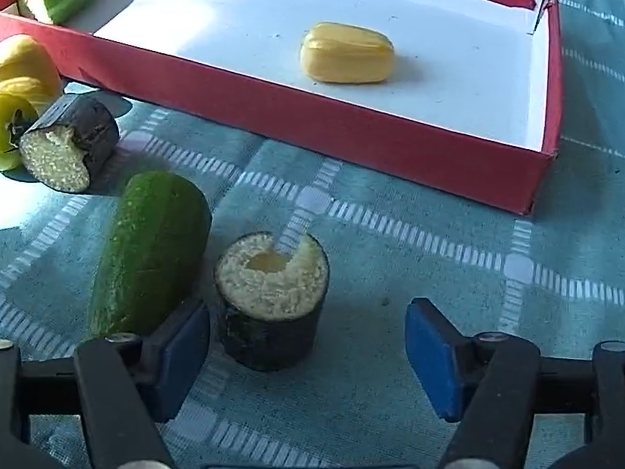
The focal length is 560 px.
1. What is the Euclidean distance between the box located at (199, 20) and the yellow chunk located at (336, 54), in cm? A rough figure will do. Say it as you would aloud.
Ten centimetres.
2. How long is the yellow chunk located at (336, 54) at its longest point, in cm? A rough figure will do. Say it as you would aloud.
Five centimetres.
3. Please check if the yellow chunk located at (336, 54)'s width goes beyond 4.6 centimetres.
Nope.
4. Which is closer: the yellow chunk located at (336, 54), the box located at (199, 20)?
The yellow chunk.
